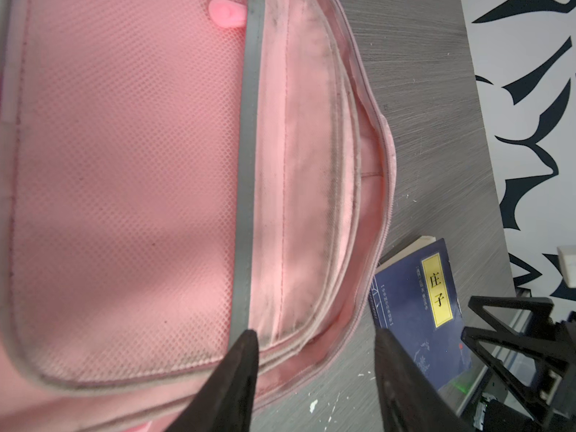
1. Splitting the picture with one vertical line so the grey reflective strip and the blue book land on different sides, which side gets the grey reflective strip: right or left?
Left
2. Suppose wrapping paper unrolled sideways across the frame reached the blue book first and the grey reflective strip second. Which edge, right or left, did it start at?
Right
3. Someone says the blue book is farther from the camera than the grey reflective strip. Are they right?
Yes
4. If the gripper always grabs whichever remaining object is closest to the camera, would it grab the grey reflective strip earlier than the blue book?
Yes
